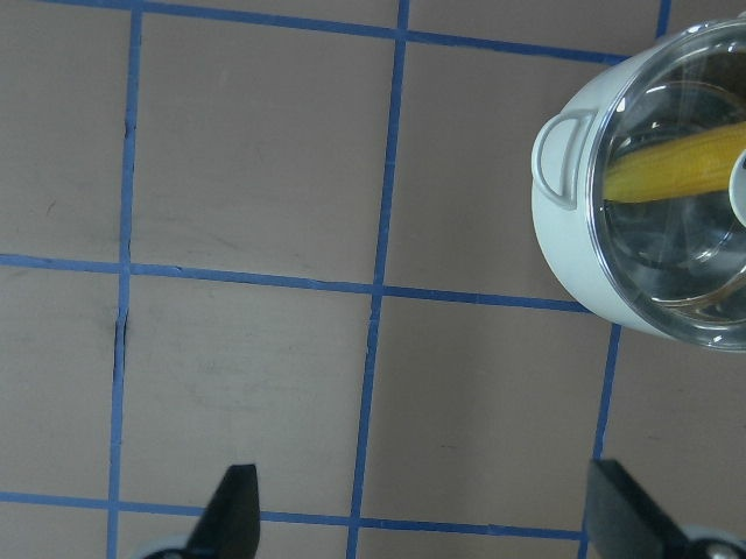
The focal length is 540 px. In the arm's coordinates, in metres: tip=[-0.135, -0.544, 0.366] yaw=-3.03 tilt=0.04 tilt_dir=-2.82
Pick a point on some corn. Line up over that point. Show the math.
Corn: at (690, 165)
Going straight down, the gripper lands at: (375, 303)
Offset right in the picture ~ 0.251 m
Offset up in the picture ~ 0.122 m
Picture right, in the arm's axes = (cos(yaw), sin(yaw)) = (cos(-3.03), sin(-3.03)) = (-0.994, -0.111)
Picture up, in the arm's axes = (-sin(yaw), cos(yaw)) = (0.111, -0.994)
Move = offset right * picture right + offset up * picture up = 0.251 * (-0.994, -0.111) + 0.122 * (0.111, -0.994) = (-0.236, -0.149) m
New position = tip + move = (-0.135, -0.544) + (-0.236, -0.149) = (-0.371, -0.693) m
Distance to move = sqrt((-0.236)**2 + (-0.149)**2) = 0.279 m
Already lined up (within 0.02 m)? 0.279 >= 0.02, so no
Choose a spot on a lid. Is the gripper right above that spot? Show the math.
Lid: at (669, 232)
Going straight down, the gripper lands at: (375, 303)
Offset right in the picture ~ 0.265 m
Offset up in the picture ~ 0.068 m
Picture right, in the arm's axes = (cos(yaw), sin(yaw)) = (cos(-3.03), sin(-3.03)) = (-0.994, -0.111)
Picture up, in the arm's axes = (-sin(yaw), cos(yaw)) = (0.111, -0.994)
Move = offset right * picture right + offset up * picture up = 0.265 * (-0.994, -0.111) + 0.068 * (0.111, -0.994) = (-0.256, -0.097) m
New position = tip + move = (-0.135, -0.544) + (-0.256, -0.097) = (-0.391, -0.641) m
Distance to move = sqrt((-0.256)**2 + (-0.097)**2) = 0.274 m
Lined up (within 0.02 m)? 0.274 >= 0.02, so no
